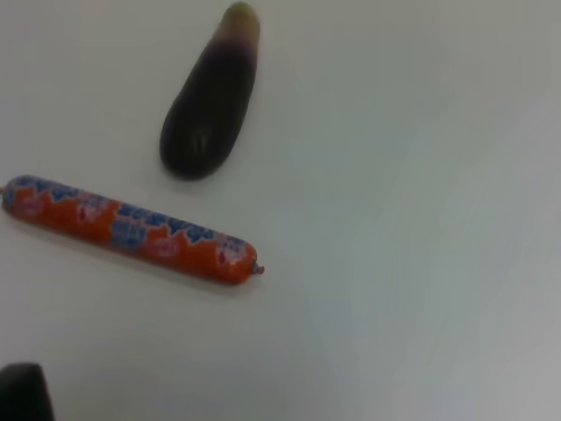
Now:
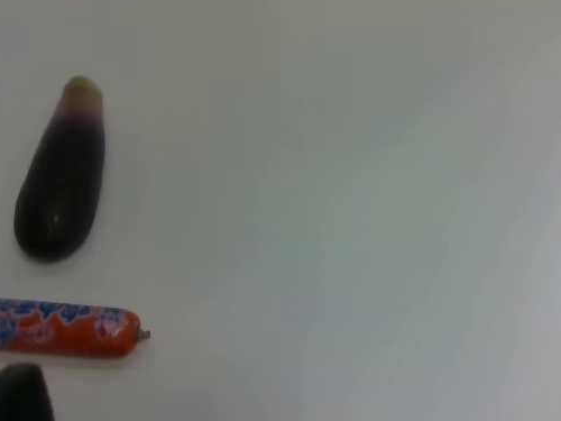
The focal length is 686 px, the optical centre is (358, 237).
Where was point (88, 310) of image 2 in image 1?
[212, 235]
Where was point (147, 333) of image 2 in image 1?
[261, 269]
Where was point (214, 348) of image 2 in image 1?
[322, 297]
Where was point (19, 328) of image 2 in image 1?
[147, 238]
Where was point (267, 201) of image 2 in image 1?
[400, 161]
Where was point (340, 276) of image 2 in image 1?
[459, 253]
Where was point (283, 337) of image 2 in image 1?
[390, 302]
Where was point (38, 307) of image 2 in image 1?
[167, 221]
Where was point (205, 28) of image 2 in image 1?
out of view
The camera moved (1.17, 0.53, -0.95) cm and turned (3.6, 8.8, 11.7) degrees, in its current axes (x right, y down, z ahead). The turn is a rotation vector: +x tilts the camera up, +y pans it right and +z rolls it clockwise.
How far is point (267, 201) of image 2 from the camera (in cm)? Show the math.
Match in image 1: (400, 161)
Lens distortion: small
With the camera's turn undone = (400, 161) rotated by (-3.6, -8.8, -11.7) degrees = (283, 208)
Shift in x = 283 - 267 = 16 px
Pixels from centre = 283 - 358 = -75 px
Depth = (focal length * move right - pixels from centre * move ahead) / shift = (686 * 1.17 - (-75) * (-0.95)) / 16 = (802.62 - 71.25) / 16 = 731.37 / 16 = 45.7 cm
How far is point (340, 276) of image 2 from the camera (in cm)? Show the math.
Match in image 1: (459, 253)
Lens distortion: small
With the camera's turn undone = (459, 253) rotated by (-3.6, -8.8, -11.7) degrees = (359, 286)
Shift in x = 359 - 340 = 19 px
Pixels from centre = 359 - 358 = 1 px
Depth = (focal length * move right - pixels from centre * move ahead) / shift = (686 * 1.17 - 1 * (-0.95)) / 19 = (802.62 - (-0.95)) / 19 = 803.57 / 19 = 42.3 cm
